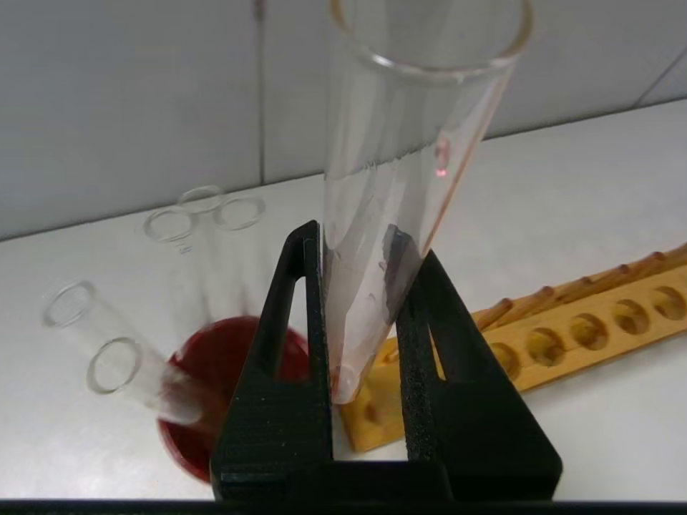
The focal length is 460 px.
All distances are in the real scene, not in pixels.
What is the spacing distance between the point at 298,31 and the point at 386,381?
219 mm

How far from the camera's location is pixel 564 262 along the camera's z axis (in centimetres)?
39.1

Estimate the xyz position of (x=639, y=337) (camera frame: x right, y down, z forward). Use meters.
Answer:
(0.166, 0.045, 0.269)

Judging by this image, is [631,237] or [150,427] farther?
[631,237]

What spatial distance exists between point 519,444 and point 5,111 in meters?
0.299

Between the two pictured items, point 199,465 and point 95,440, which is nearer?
point 199,465

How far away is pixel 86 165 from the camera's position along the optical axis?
300 millimetres

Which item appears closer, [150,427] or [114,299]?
[150,427]

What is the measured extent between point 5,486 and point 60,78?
241mm

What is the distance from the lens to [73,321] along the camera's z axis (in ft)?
1.022

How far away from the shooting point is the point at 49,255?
33.1 cm

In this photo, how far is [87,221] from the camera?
1.146 ft

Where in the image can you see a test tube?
[404, 178]

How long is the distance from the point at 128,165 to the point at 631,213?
423 mm

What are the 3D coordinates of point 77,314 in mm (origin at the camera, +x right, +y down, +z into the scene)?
(-189, 40, 314)

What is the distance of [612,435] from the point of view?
330 mm

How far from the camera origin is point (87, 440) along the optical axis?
0.919 ft

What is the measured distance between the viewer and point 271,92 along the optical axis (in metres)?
0.302
